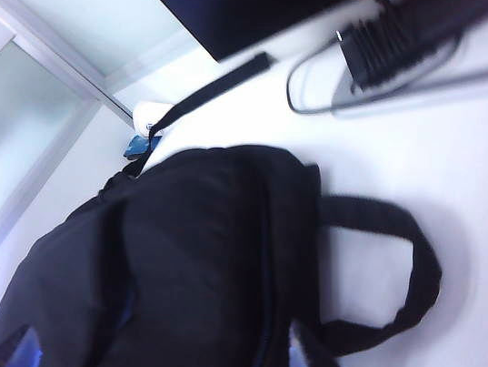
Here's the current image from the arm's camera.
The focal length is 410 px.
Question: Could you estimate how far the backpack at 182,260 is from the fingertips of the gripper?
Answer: 226 millimetres.

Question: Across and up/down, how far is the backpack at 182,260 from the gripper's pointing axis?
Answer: Left 12 millimetres / down 146 millimetres.

